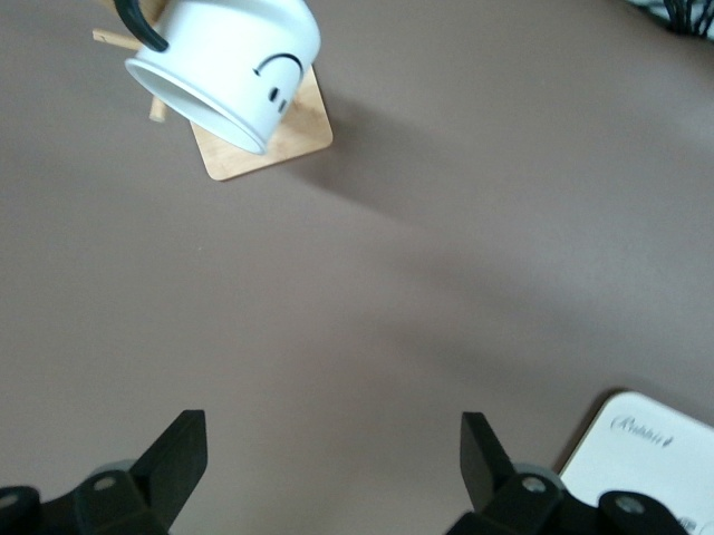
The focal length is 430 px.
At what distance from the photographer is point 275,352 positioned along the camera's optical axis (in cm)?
57.9

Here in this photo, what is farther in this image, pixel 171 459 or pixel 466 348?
pixel 466 348

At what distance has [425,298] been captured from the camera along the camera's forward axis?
0.56 m

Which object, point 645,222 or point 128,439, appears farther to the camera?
point 128,439

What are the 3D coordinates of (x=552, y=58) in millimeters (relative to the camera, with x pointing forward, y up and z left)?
(510, 255, -229)

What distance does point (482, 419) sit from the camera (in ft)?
0.47

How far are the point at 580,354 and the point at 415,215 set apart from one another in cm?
28.9

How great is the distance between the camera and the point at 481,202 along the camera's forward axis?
1.772ft

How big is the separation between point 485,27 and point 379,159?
0.20 m

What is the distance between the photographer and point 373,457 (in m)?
0.60

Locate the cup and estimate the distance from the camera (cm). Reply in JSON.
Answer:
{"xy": [223, 62], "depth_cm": 23.7}

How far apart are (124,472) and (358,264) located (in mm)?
453

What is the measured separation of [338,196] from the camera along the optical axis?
1.781 feet

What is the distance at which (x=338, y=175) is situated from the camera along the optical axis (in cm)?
53.9

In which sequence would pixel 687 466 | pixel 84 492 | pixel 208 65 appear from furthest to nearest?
1. pixel 687 466
2. pixel 208 65
3. pixel 84 492

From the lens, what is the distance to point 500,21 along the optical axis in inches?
19.89

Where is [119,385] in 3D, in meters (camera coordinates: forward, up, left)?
(0.592, -0.156, 0.332)

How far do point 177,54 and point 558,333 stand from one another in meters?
0.53
